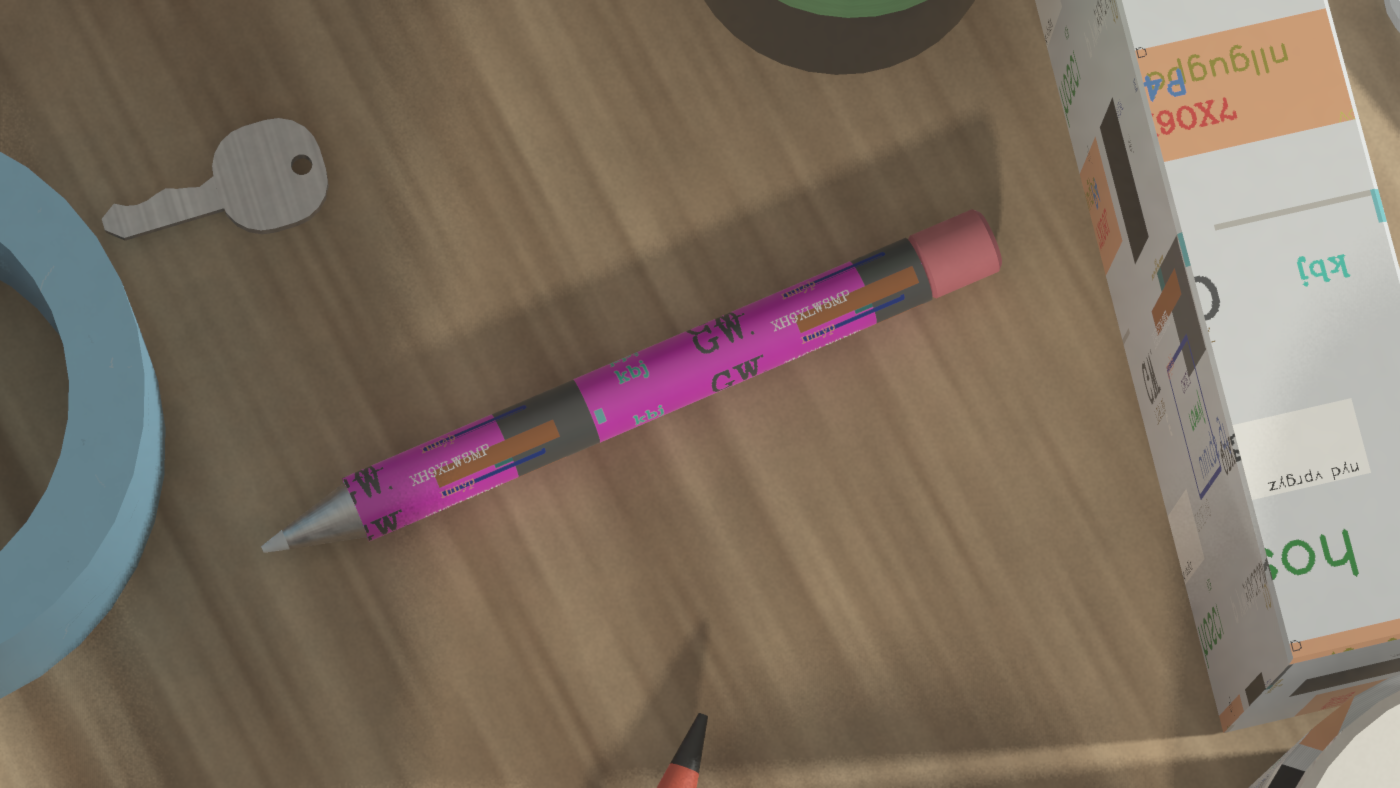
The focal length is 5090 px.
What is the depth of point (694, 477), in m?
0.94
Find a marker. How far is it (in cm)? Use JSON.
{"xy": [649, 383], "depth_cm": 93.4}
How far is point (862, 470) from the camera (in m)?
0.94
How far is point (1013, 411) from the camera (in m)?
0.95
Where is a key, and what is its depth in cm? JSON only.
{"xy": [240, 186], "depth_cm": 94.8}
